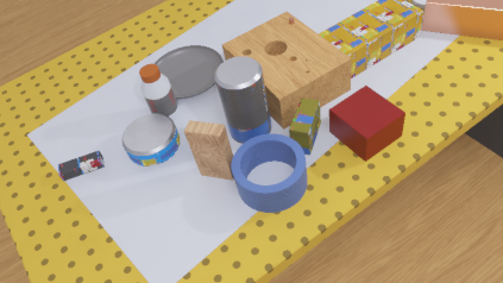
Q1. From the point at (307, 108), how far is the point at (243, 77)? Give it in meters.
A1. 0.108 metres

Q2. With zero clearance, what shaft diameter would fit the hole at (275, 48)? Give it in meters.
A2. 0.037 metres

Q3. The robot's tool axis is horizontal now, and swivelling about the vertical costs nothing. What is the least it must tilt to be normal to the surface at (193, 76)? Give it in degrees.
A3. 90°

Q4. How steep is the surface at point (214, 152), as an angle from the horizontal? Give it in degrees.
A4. 90°

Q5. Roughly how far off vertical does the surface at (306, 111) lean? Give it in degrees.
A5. 90°

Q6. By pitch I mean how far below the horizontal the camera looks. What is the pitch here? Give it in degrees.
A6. 49°

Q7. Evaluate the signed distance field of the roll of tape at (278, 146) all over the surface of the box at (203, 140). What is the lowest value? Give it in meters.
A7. 0.007 metres

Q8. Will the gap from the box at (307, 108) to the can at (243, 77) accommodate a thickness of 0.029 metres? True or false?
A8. True

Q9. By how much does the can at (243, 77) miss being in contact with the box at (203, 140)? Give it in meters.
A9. 0.045 metres

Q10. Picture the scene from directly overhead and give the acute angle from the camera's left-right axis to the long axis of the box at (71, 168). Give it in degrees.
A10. 18°

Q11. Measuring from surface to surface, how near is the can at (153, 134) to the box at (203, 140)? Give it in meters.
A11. 0.055 metres

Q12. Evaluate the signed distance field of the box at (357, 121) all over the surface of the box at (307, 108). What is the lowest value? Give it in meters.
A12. 0.017 metres

